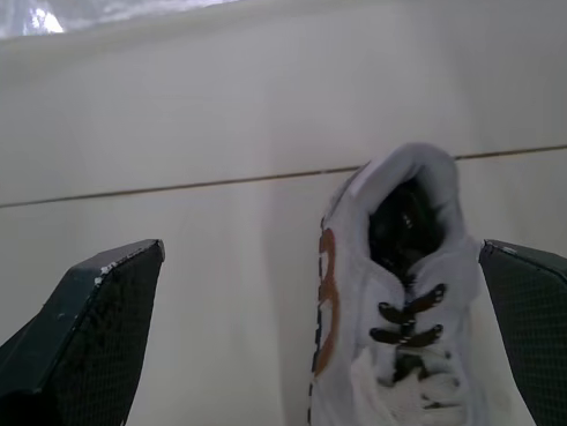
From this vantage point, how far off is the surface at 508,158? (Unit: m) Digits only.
0.242

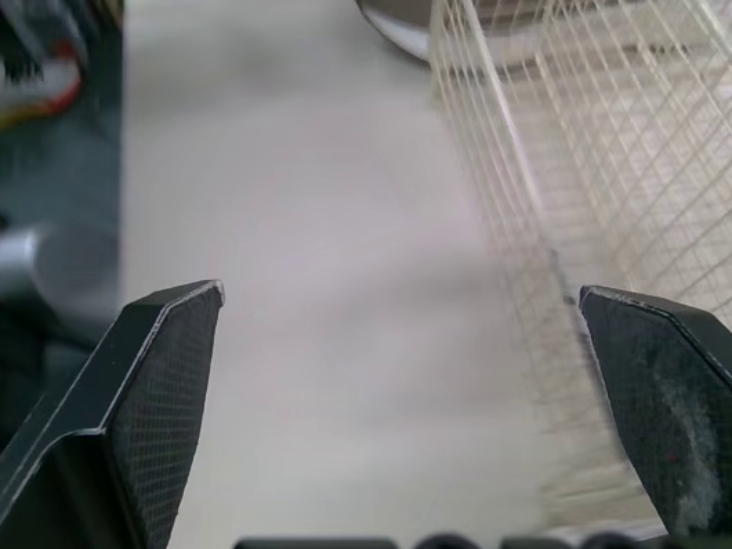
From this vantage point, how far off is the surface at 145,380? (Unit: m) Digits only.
0.067

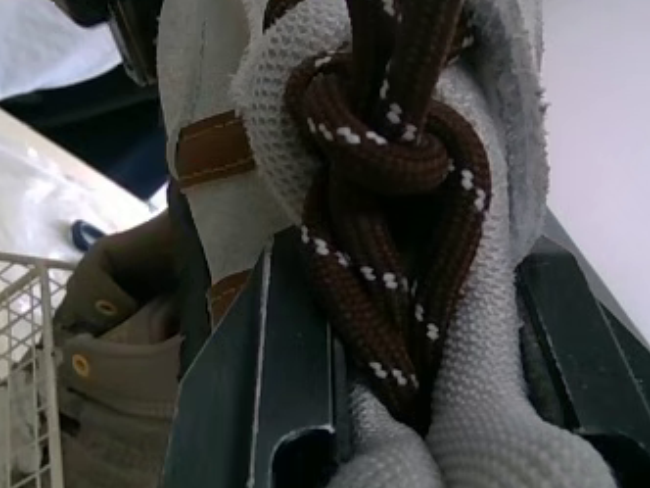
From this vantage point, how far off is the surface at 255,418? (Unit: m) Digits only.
0.063

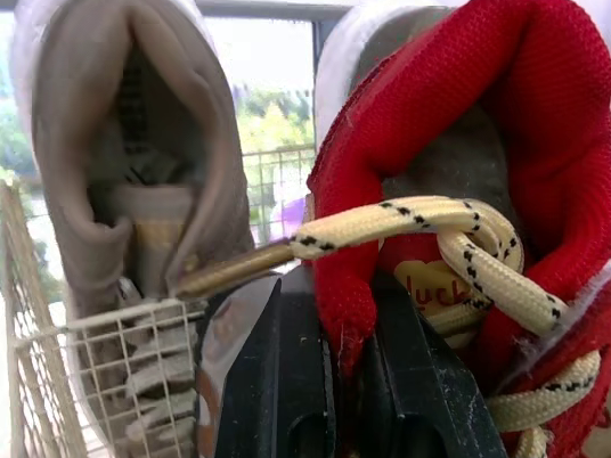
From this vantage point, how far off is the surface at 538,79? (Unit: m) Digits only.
0.073

